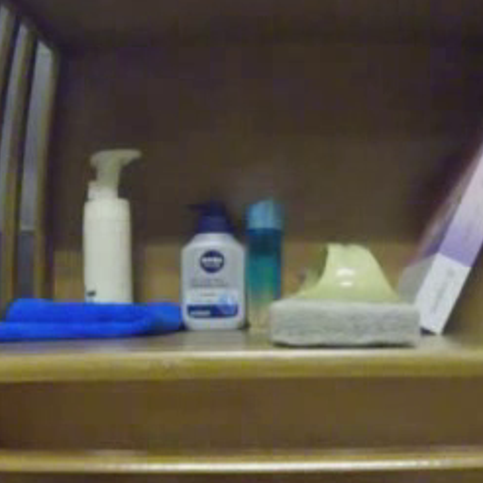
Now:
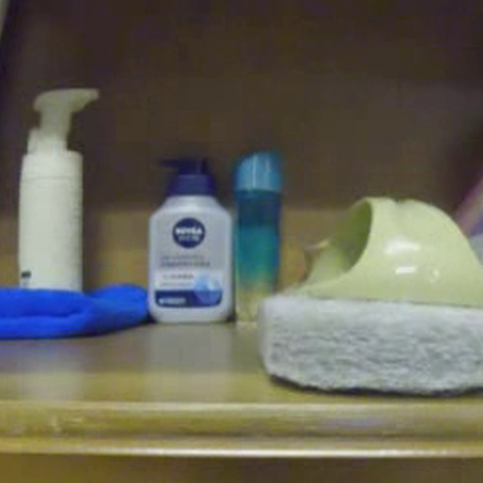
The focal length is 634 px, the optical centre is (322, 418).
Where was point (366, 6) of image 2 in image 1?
[344, 74]
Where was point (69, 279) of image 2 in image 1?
[124, 296]
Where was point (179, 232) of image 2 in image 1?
[204, 261]
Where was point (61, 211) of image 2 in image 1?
[116, 245]
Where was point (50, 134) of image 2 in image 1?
[105, 185]
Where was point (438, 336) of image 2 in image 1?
[358, 319]
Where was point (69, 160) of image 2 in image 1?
[120, 205]
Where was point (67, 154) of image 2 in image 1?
[119, 201]
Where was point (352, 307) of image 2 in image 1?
[315, 306]
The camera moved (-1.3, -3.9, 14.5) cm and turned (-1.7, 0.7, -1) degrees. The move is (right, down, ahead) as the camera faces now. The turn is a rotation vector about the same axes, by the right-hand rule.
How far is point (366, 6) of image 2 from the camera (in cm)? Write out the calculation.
Match in image 1: (344, 74)
Lens distortion: too large to triangulate
Estimated depth: about 41.5 cm
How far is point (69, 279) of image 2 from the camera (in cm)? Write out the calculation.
Match in image 1: (124, 296)
Lens distortion: too large to triangulate
Estimated depth: about 39.3 cm
